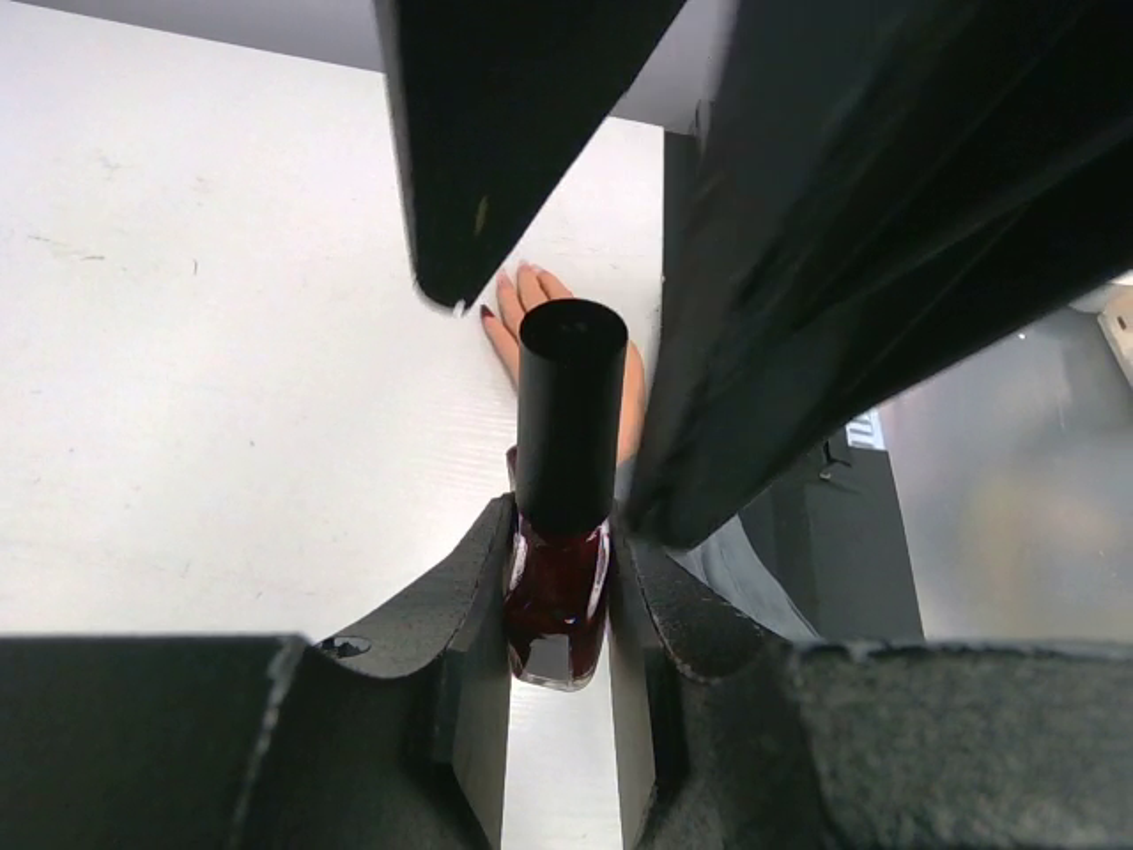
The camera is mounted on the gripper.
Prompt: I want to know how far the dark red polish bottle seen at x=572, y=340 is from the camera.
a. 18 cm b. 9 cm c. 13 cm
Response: b

